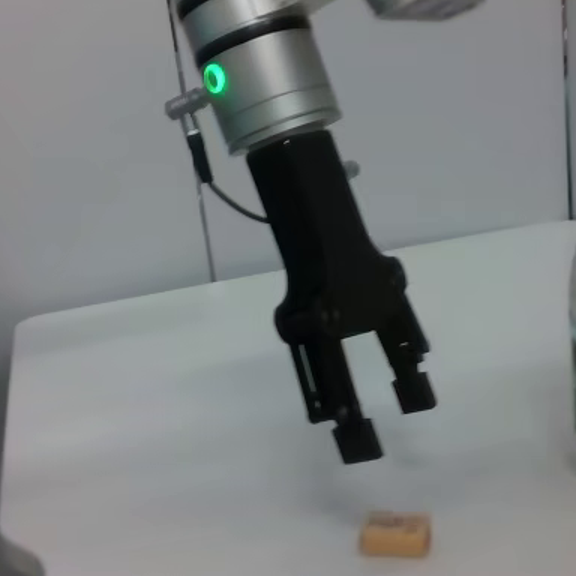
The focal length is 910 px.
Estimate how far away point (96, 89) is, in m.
0.860
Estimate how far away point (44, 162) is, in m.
0.863
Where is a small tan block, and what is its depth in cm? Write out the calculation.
Position in the image: (393, 534)
Endpoints: (360, 533), (431, 536)
Size in the image = √((431 - 360)² + (536 - 533)²) = 71 px
Physical size ≈ 3.4 cm
Distance from the camera = focal length · physical size / size in the image = 910 · 3.4 / 71 = 43.6 cm
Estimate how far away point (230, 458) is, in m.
0.553
